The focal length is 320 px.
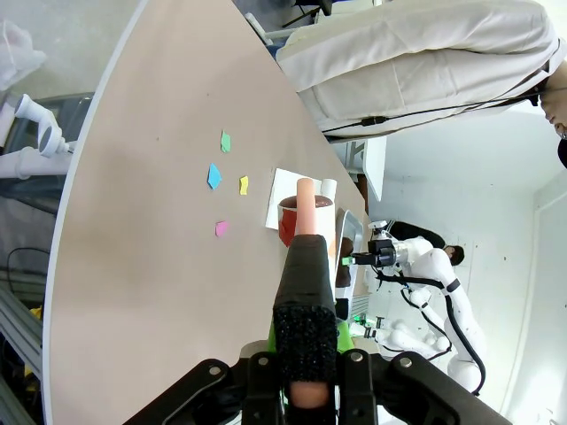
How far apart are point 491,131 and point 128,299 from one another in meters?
3.067

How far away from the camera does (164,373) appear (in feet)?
1.070

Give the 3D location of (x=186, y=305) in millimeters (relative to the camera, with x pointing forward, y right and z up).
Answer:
(361, -115, -105)

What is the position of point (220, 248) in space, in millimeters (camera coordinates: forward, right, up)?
(417, -83, -41)

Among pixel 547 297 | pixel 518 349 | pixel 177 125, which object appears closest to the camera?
pixel 177 125

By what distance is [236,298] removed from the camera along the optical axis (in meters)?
0.463

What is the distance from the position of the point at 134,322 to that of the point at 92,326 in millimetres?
52

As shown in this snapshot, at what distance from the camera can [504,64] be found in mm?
544

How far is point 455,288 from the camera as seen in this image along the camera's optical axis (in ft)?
2.780

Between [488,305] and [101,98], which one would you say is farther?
[488,305]

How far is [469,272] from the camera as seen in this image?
3249 millimetres

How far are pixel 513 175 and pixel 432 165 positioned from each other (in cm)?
96.2

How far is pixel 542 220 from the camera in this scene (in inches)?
108.15

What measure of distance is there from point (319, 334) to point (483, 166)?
3.626 m

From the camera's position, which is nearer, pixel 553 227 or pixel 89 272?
pixel 89 272

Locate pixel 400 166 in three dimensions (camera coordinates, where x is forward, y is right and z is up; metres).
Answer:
(3.675, 1.415, 0.608)

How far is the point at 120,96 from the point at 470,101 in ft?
2.480

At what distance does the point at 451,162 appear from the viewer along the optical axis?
3158mm

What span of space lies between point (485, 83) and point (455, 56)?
3.84 inches

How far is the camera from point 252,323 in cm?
51.6

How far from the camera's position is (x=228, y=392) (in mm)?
90

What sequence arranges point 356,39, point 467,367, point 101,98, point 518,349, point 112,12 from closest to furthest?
point 101,98 < point 356,39 < point 467,367 < point 112,12 < point 518,349

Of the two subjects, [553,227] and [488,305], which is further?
[488,305]
